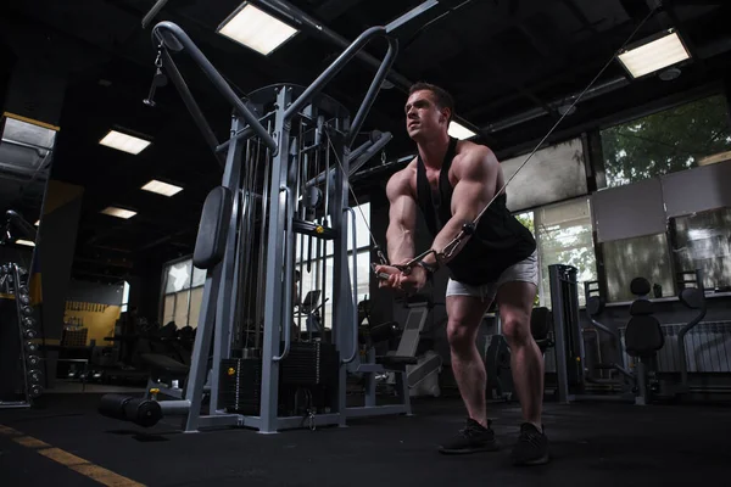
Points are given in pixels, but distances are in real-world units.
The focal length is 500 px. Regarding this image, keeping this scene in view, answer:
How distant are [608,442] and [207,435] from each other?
69.0 inches

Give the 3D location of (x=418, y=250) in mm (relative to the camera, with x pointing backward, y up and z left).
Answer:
(-7250, -98, -772)

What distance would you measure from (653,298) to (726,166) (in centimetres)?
158

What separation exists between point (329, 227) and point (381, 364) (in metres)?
1.23

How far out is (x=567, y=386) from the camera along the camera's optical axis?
491 centimetres

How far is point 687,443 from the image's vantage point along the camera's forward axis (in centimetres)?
202

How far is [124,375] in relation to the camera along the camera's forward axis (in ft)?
24.5

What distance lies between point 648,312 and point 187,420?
418 centimetres

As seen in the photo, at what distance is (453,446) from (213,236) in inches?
55.0

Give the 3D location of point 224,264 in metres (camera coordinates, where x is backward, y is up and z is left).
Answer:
(-2.73, -0.12, 0.77)

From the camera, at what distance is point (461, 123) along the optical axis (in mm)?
6254

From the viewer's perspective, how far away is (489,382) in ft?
17.0

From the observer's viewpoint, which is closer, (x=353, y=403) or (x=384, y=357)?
(x=384, y=357)

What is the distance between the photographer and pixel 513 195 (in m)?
7.02

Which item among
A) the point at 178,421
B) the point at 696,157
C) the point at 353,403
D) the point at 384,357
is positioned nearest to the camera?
the point at 178,421

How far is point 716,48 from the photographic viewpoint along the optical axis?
5.09 m

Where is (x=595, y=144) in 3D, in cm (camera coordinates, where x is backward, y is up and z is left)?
(-643, 128, -297)

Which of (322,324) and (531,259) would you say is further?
(322,324)

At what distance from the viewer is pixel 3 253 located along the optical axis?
159 inches

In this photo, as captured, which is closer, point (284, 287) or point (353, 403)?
point (284, 287)

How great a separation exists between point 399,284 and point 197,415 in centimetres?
162

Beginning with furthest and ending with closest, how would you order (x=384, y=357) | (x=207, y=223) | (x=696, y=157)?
(x=696, y=157), (x=384, y=357), (x=207, y=223)

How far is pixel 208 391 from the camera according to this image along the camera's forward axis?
2902 mm
